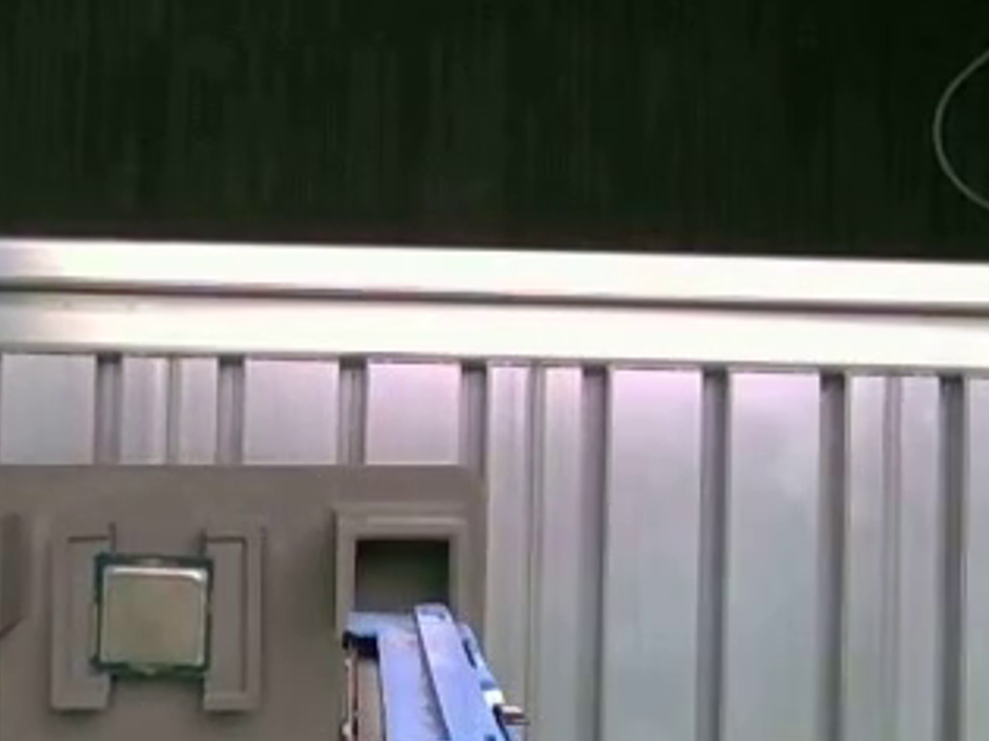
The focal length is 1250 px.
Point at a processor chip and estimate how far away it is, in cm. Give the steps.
Position in the image: (149, 594)
Edge pixels: (152, 560), (152, 673)
Span in pixels = 673 − 560 = 113 px
Actual span ≈ 3.5 cm
Depth = focal length × actual span ÷ span in pixels = 1250 × 3.5 ÷ 113 = 38.7 cm
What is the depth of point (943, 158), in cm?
124.2
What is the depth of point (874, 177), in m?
1.239
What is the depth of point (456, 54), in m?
1.231
